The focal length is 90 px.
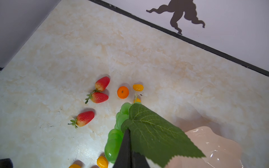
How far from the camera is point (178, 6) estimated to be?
0.37m

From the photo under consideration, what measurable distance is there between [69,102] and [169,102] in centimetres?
37.2

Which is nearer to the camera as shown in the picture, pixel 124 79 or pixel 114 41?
pixel 124 79

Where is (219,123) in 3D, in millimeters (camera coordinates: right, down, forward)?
(322, 145, 343)

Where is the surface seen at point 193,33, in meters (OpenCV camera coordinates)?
(0.281, -0.203, 0.426)

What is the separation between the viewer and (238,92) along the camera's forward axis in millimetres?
377

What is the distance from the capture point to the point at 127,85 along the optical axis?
14.56 inches

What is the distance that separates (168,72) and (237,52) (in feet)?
1.05

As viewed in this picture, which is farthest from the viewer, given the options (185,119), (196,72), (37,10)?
(37,10)

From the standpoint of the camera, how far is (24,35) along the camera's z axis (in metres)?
0.42

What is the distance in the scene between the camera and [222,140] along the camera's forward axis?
286 millimetres

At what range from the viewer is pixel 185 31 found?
1.425ft

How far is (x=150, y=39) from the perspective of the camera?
428 millimetres

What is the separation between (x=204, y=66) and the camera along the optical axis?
40.2 cm

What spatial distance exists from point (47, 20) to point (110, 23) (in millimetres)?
290

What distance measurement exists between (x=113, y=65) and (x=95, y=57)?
0.08m

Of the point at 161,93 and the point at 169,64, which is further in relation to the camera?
the point at 169,64

